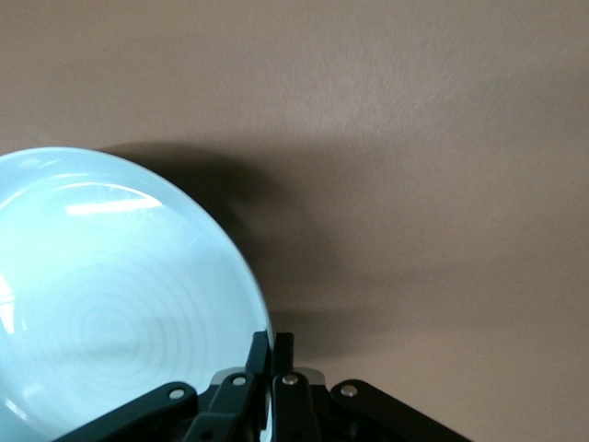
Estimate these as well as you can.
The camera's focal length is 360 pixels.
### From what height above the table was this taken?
The camera is at 0.169 meters.

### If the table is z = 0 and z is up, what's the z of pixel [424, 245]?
Its height is 0.000 meters.

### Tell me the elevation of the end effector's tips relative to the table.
I'd estimate 0.022 meters.

